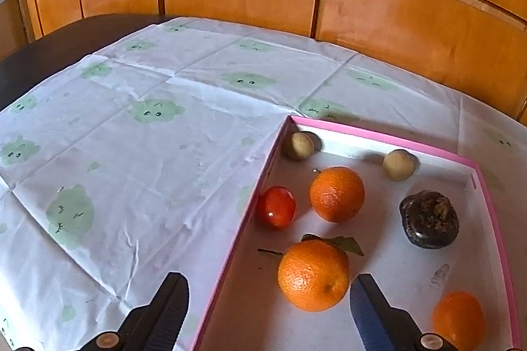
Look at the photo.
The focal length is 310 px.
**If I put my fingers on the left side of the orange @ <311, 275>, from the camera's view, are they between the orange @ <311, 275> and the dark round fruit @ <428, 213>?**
no

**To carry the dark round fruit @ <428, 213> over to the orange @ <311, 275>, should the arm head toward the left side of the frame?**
yes

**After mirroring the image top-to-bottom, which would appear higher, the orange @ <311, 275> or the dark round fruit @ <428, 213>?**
the orange

